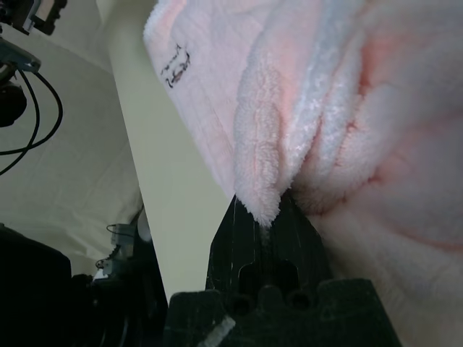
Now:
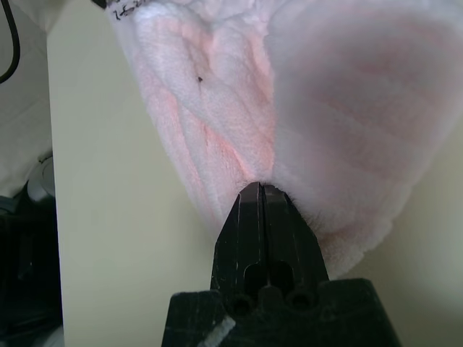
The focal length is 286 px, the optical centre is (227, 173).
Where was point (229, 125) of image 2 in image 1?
hidden
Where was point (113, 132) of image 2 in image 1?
[187, 216]
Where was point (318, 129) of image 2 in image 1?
[393, 223]
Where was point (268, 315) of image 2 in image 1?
on the gripper
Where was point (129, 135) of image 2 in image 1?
[201, 218]
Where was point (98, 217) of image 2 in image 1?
hidden
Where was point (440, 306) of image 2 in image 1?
out of view
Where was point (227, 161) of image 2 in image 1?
hidden
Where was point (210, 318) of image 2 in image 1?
on the gripper
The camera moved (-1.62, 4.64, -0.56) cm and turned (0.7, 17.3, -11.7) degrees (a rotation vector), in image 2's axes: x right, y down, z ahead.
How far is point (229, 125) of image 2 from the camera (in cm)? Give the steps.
Same point in image 1: hidden, so can't triangulate
Depth ≈ 13.1 cm
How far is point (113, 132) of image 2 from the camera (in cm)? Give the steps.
Same point in image 1: (187, 216)
Lens distortion: small
Without the rotation = (187, 216) rotated by (-0.7, -17.3, 11.7) degrees = (83, 205)
Parallax in y = 205 - 132 = 73 px
Pixels from centre = 205 - 173 = 32 px
Depth = (focal length · move down - pixels from centre · move ahead) / parallax = (286 · 4.64 - 32 · (-0.56)) / 73 = (1327.04 - (-17.92)) / 73 = 1344.96 / 73 = 18.4 cm
